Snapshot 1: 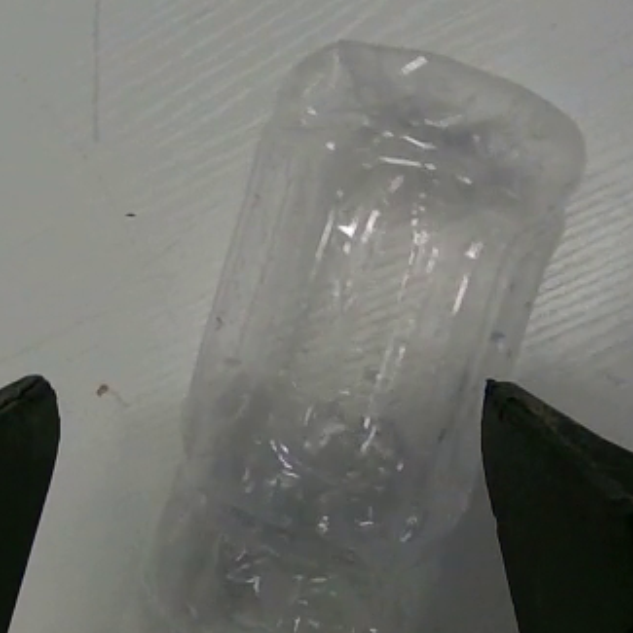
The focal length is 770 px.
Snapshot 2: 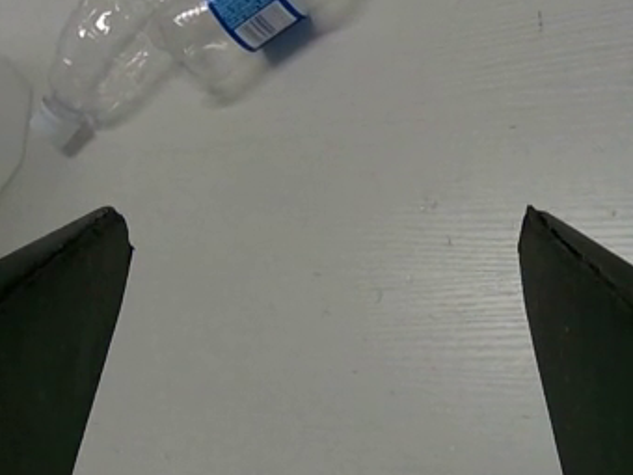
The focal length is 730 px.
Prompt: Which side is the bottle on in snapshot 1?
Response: right

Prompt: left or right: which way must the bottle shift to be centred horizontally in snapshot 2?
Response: right

